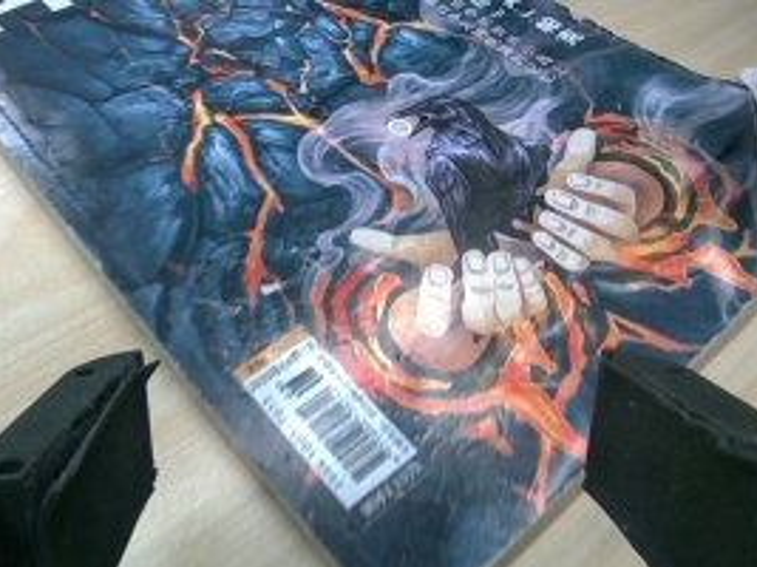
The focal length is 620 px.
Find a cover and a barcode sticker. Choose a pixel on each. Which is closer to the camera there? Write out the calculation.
Cover: pixel (404, 199), depth ≈ 16.7 cm
Barcode sticker: pixel (341, 432), depth ≈ 13.1 cm
Depths: 13.1 < 16.7
Answer: barcode sticker
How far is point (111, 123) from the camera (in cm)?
17.4
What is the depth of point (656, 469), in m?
0.07
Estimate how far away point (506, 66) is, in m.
0.20
